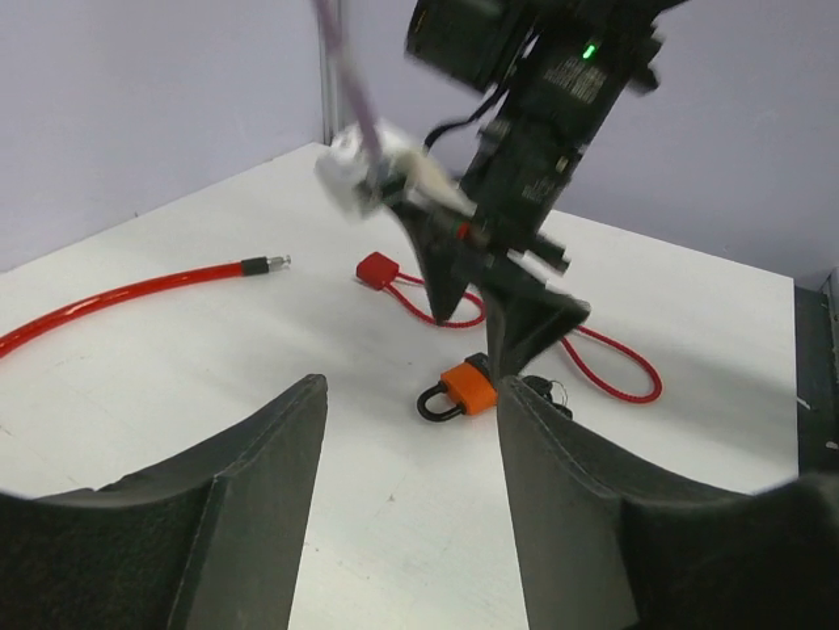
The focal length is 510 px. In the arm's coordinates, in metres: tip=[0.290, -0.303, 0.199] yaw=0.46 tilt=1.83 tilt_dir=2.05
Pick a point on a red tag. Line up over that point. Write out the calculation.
Red tag: at (376, 269)
Where the gripper would land: below the image
Gap right in the image ≈ -0.029 m
Gap up in the image ≈ 0.334 m
Image right, in the arm's axes = (cos(yaw), sin(yaw)) = (cos(0.46), sin(0.46)) = (0.896, 0.444)
Image up, in the arm's axes = (-sin(yaw), cos(yaw)) = (-0.444, 0.896)
Move = gap right × image right + gap up × image up = -0.029 × (0.896, 0.444) + 0.334 × (-0.444, 0.896) = (-0.174, 0.286) m
Target = tip + move = (0.290, -0.303) + (-0.174, 0.286) = (0.116, -0.017) m
Length of the move = √((-0.174)² + 0.286²) = 0.335 m
Lined up already (within 0.02 m)? 0.335 ≥ 0.02, so no
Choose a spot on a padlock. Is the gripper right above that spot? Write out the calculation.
Padlock: at (464, 389)
Where the gripper would land: below the image
Gap right in the image ≈ 0.048 m
Gap up in the image ≈ 0.173 m
Image right, in the arm's axes = (cos(yaw), sin(yaw)) = (cos(0.46), sin(0.46)) = (0.896, 0.444)
Image up, in the arm's axes = (-sin(yaw), cos(yaw)) = (-0.444, 0.896)
Move = gap right × image right + gap up × image up = 0.048 × (0.896, 0.444) + 0.173 × (-0.444, 0.896) = (-0.034, 0.176) m
Target = tip + move = (0.290, -0.303) + (-0.034, 0.176) = (0.256, -0.127) m
Length of the move = √((-0.034)² + 0.176²) = 0.179 m
Lined up (within 0.02 m)? 0.179 ≥ 0.02, so no
